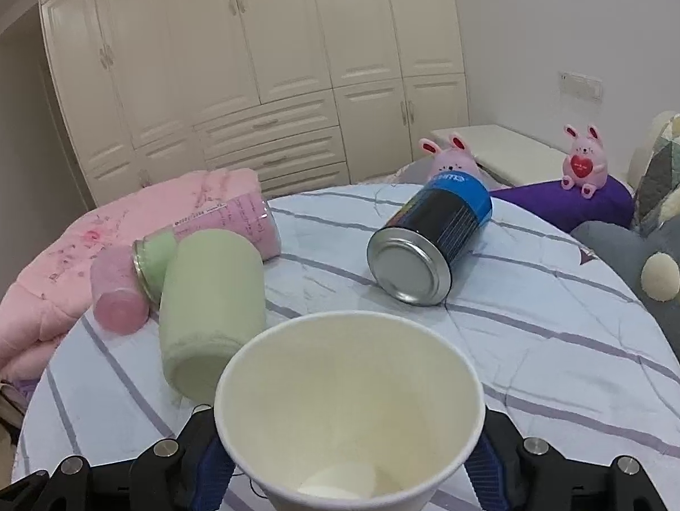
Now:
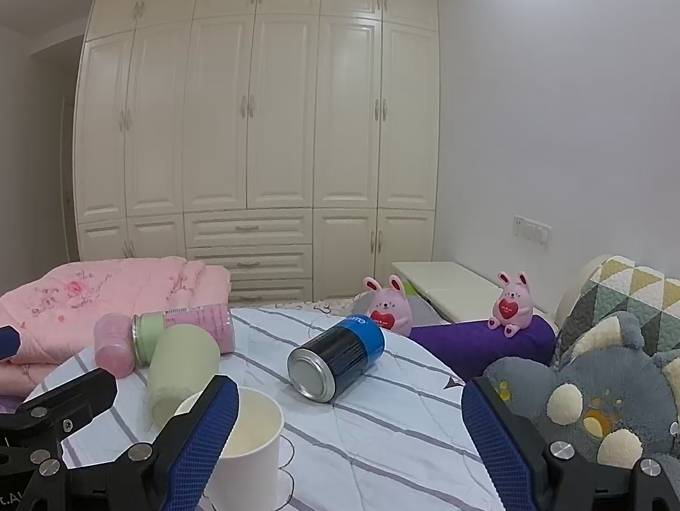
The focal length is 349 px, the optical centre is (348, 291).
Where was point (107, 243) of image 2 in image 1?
[120, 181]
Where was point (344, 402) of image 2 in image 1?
[461, 301]
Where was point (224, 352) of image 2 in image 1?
[267, 256]
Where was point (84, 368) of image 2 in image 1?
[90, 330]
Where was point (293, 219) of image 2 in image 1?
[313, 104]
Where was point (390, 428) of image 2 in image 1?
[539, 334]
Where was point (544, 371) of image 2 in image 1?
[631, 237]
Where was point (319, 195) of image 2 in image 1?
[336, 74]
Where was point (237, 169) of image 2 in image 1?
[241, 66]
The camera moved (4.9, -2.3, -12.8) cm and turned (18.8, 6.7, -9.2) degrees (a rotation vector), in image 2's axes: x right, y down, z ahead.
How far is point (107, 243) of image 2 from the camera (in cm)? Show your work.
Match in image 1: (120, 181)
Lens distortion: too large to triangulate
Depth ≈ 179.2 cm
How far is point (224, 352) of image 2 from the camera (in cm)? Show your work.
Match in image 1: (267, 256)
Lens distortion: too large to triangulate
Depth ≈ 43.0 cm
